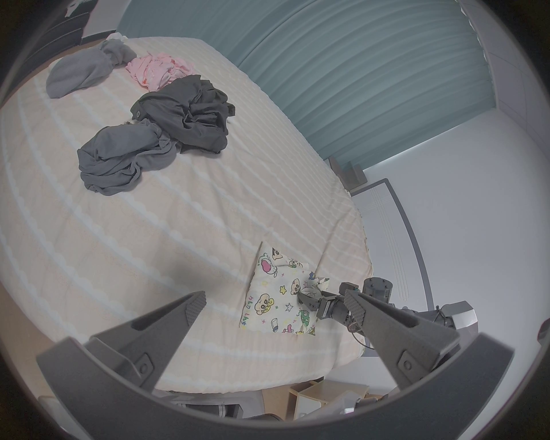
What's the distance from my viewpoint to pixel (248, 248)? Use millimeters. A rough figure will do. 352 millimeters
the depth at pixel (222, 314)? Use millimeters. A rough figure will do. 248 millimeters
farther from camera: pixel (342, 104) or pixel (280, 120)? pixel (342, 104)
